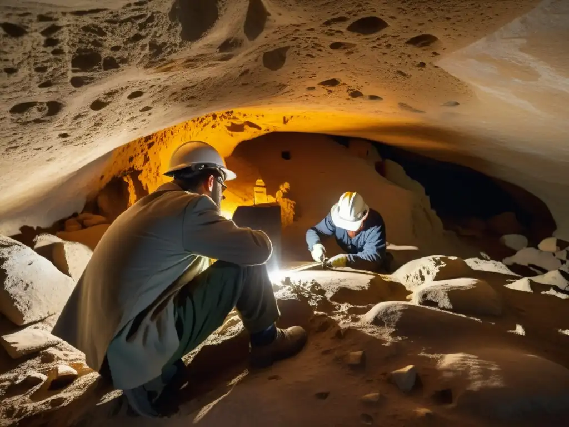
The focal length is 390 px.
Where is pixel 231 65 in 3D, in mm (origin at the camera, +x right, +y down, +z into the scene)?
(-401, -1127, 2969)

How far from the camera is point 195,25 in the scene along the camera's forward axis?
88.2 inches

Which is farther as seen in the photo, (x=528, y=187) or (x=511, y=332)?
(x=528, y=187)

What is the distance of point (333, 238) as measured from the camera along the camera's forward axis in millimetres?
6270

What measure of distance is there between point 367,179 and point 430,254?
1.86 metres

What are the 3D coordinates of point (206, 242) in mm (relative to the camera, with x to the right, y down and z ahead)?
(-405, 151, 2016)

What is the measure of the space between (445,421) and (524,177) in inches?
244

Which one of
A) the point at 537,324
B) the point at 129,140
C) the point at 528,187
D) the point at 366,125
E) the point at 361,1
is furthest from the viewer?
the point at 528,187

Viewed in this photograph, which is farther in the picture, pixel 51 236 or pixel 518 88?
pixel 51 236

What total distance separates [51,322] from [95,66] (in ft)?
7.48

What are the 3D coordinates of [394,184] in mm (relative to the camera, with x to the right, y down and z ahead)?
(2193, -583, 7766)

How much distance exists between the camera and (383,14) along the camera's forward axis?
7.78 ft

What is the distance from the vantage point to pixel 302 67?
3256 mm

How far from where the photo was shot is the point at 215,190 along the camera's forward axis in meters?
2.54

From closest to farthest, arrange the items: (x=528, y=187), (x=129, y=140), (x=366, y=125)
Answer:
(x=129, y=140) → (x=366, y=125) → (x=528, y=187)

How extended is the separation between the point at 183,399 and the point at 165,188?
119cm

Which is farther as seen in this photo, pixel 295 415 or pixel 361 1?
pixel 361 1

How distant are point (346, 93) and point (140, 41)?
2256mm

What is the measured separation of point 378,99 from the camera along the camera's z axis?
404 centimetres

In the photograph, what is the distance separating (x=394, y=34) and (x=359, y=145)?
5.74 m

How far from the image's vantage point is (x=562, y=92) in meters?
2.88

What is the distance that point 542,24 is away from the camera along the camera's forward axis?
2219 millimetres

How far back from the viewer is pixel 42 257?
359 centimetres
